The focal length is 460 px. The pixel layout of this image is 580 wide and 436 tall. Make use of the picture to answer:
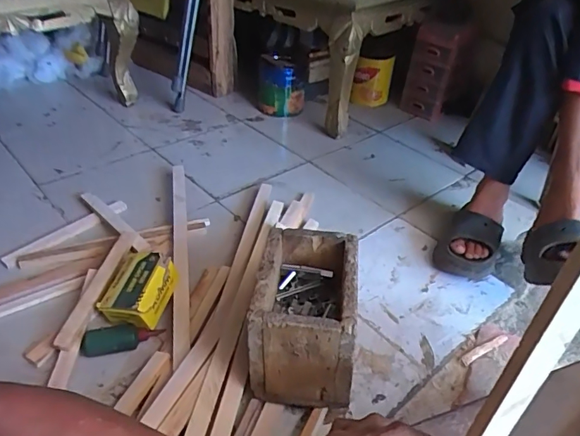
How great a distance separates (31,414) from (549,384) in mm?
474

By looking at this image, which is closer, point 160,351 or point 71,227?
point 160,351

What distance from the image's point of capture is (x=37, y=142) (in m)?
1.184

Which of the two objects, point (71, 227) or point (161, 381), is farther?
point (71, 227)

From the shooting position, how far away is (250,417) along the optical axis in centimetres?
65.3

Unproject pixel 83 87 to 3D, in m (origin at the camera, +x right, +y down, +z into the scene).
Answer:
(-0.618, -0.389, 1.376)

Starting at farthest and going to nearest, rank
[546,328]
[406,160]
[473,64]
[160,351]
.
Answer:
[473,64] → [406,160] → [160,351] → [546,328]

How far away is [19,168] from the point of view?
1.079 meters

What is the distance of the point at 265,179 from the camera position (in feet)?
3.666

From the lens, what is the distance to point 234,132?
128.0 centimetres

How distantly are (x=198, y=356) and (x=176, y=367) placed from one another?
1.34 inches

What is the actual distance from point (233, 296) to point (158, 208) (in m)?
0.321

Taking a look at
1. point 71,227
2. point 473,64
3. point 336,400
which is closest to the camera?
point 336,400

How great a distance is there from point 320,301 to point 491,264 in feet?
1.370

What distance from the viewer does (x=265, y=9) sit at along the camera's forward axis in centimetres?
127.9

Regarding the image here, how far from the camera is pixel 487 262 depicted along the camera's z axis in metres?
0.912

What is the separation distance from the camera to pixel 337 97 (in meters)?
1.310

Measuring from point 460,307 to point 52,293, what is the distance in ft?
2.371

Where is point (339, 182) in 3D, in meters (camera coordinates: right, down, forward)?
(0.124, -0.087, 1.155)

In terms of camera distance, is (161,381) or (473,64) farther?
(473,64)

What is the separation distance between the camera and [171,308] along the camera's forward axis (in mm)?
768

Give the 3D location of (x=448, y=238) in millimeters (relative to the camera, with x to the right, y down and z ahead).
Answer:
(313, 41, 921)

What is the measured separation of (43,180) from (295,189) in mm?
575
